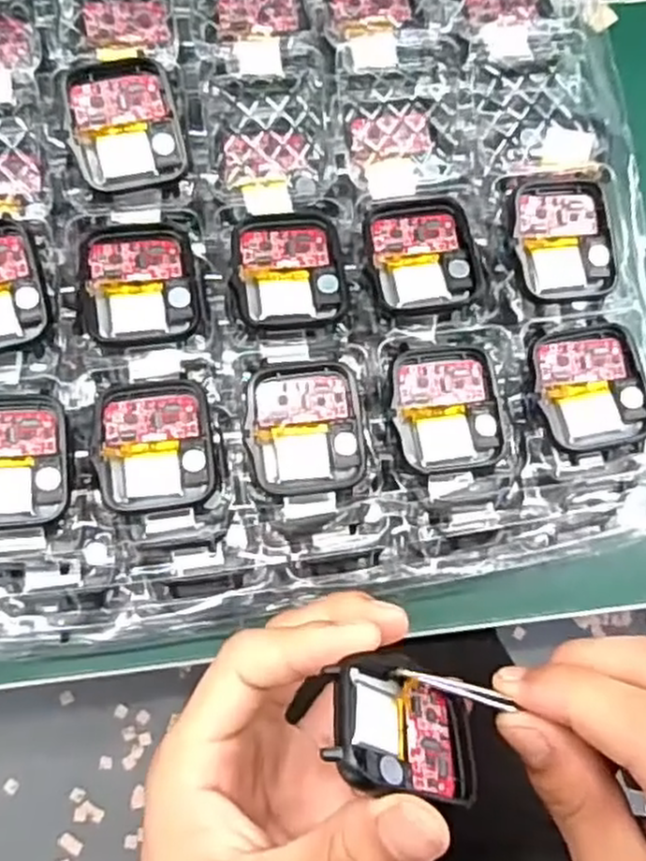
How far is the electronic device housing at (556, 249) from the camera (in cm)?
26.0
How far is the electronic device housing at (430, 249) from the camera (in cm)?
26.0
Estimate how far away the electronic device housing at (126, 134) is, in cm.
25.7
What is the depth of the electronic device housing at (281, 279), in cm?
25.6
